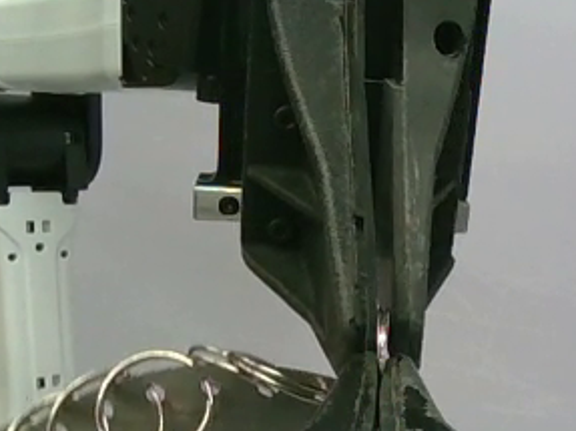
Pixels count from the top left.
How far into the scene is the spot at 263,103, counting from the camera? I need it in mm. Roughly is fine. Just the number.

204

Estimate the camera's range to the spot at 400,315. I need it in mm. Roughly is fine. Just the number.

150

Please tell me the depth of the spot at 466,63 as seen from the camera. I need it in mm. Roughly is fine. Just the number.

202

